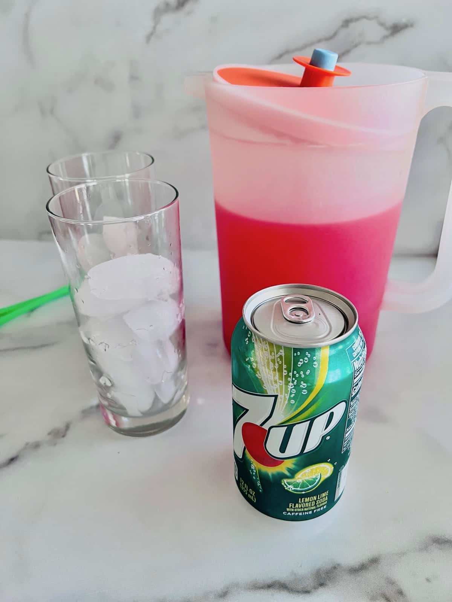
range to the tall clear glass at [126, 295] (m) = 0.42
the 7up can at [295, 398] span (m) = 0.12
width across the tall clear glass at [126, 295] (m) = 0.06
the 7up can at [295, 398] distance from lens (m) = 0.37
